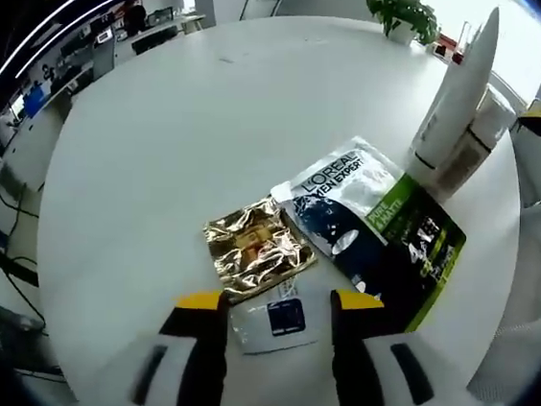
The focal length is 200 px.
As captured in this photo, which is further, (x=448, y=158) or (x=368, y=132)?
(x=368, y=132)

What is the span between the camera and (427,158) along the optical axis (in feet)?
0.425

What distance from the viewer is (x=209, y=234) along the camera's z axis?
0.144 m

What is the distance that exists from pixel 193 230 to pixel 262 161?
84 mm

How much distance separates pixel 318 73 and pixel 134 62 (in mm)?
662

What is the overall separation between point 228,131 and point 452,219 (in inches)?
9.75

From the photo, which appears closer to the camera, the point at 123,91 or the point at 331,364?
the point at 331,364

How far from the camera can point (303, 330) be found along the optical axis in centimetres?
10.8

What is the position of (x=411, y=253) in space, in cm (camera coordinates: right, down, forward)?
(10.8, 4.0, 12.4)

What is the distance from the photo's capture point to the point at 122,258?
0.134 metres

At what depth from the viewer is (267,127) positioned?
20.3cm

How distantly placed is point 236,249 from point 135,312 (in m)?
0.099

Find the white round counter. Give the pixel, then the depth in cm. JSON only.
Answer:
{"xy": [178, 133], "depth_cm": 20.7}

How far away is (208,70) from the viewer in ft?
0.994

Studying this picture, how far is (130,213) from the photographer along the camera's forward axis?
0.157m

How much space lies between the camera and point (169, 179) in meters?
0.174

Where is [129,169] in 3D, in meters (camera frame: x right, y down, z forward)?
(-0.158, -0.037, 0.185)

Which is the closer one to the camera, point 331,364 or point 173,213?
point 331,364
